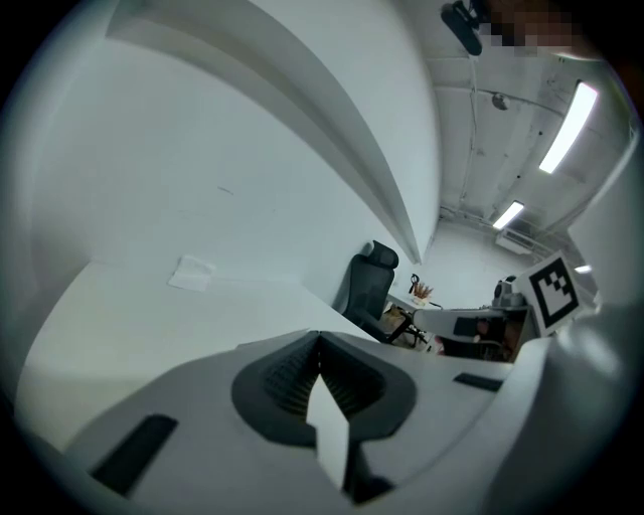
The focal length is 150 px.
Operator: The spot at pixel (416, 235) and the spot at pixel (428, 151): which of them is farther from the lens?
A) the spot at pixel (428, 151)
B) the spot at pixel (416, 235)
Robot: B) the spot at pixel (416, 235)
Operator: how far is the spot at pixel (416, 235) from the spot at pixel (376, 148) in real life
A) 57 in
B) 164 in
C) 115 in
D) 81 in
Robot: A) 57 in
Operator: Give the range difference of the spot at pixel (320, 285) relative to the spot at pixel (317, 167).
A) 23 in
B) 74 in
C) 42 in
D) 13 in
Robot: D) 13 in
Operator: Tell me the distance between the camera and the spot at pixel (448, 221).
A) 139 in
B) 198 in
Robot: A) 139 in
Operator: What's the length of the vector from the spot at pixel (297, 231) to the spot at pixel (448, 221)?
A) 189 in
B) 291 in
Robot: A) 189 in
